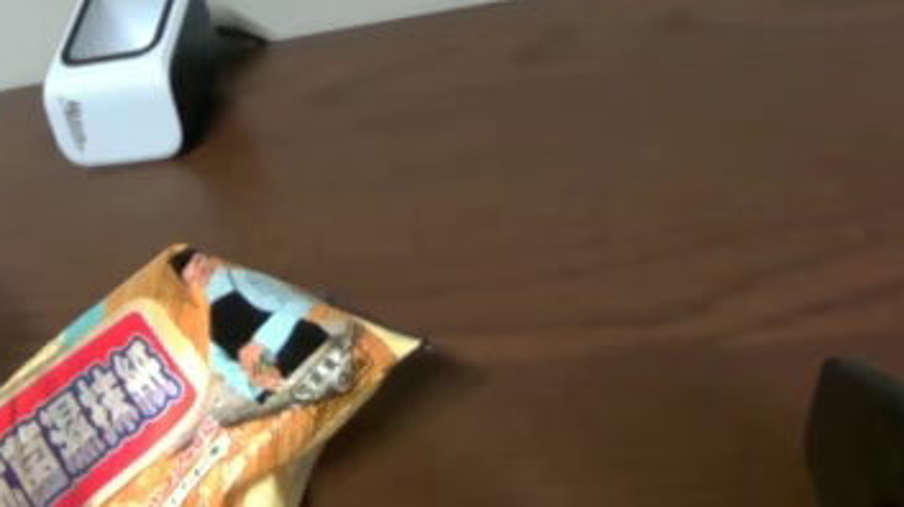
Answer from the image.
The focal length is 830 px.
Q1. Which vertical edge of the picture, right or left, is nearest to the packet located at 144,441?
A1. left

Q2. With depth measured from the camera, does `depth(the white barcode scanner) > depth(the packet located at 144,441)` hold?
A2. yes

